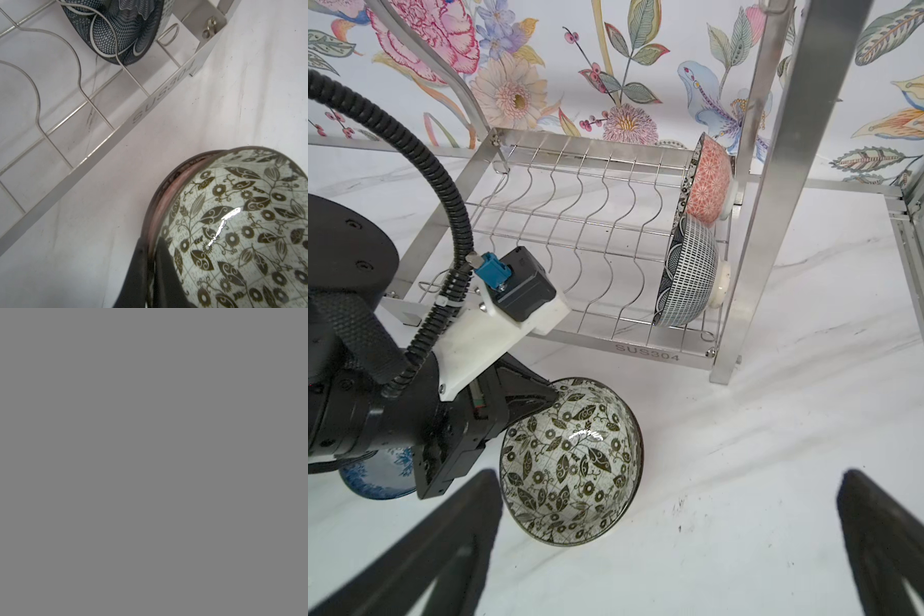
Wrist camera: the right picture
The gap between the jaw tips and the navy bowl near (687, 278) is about 22 centimeters.
